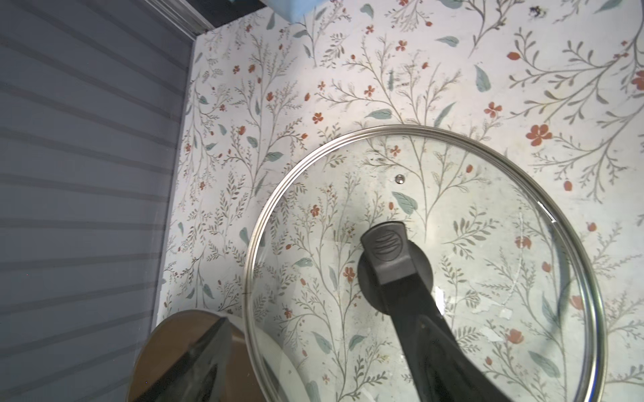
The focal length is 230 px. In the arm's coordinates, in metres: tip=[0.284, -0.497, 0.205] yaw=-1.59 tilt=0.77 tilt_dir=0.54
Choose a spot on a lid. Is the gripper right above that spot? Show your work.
Lid: at (511, 283)
Going straight down, the gripper lands at: (374, 289)
Gap right in the picture ~ 0.103 m
Gap up in the picture ~ -0.004 m
Picture right, in the arm's axes = (cos(yaw), sin(yaw)) = (cos(-1.59), sin(-1.59)) = (-0.019, -1.000)
Picture up, in the arm's axes = (-sin(yaw), cos(yaw)) = (1.000, -0.019)
Move = gap right * picture right + gap up * picture up = 0.103 * (-0.019, -1.000) + (-0.004) * (1.000, -0.019) = (-0.006, -0.103) m
New position = tip + move = (0.284, -0.497) + (-0.006, -0.103) = (0.278, -0.600) m
Length of the move = sqrt((-0.006)**2 + (-0.103)**2) = 0.103 m
Lined up (within 0.02 m)? 0.103 >= 0.02, so no
